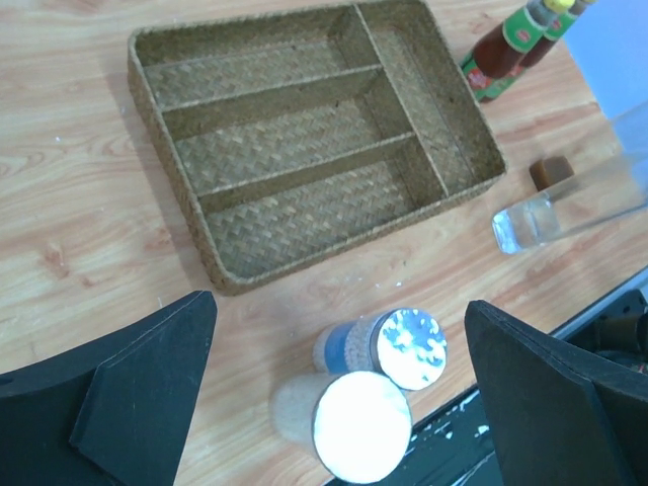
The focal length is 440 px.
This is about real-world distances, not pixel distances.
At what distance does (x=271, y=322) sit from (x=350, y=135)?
237 mm

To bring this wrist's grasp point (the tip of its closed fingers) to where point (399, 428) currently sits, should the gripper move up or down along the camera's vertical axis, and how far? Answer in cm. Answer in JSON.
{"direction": "down", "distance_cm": 10.2}

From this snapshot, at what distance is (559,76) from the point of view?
670mm

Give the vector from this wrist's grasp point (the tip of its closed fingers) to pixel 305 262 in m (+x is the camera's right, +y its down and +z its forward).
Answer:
(-0.022, -0.002, 0.251)

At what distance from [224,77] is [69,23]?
0.510 feet

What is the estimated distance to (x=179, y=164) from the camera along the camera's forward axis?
37.8cm

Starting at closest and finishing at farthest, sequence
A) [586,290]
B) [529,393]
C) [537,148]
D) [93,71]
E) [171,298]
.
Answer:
[529,393] < [171,298] < [93,71] < [586,290] < [537,148]

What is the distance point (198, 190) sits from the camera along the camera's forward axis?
440 mm

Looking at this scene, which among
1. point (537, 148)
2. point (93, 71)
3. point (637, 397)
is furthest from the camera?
point (537, 148)

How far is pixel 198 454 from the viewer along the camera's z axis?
0.379m

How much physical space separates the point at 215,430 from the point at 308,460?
9.1 cm

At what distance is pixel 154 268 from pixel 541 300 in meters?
0.455

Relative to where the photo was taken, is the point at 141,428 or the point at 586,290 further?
the point at 586,290

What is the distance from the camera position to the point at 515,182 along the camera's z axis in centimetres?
58.1

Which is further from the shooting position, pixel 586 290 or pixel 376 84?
pixel 586 290

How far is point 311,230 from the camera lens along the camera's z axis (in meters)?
0.467

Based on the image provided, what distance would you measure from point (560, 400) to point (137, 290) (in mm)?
382

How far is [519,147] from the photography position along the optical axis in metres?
0.600

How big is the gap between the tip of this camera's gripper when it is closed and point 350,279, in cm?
32.0

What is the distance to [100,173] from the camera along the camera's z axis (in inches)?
16.37

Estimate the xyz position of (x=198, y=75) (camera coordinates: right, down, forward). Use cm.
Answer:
(-13.4, -18.0, 47.4)

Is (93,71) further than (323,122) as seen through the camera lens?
No

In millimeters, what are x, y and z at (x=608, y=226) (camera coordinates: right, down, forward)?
(414, -24, 617)

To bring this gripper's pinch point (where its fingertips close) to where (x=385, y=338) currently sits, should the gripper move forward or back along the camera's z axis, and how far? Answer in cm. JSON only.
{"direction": "forward", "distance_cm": 15.2}

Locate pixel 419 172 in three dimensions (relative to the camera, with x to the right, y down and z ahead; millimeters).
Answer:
(108, -79, 490)

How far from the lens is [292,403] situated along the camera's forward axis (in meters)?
0.334
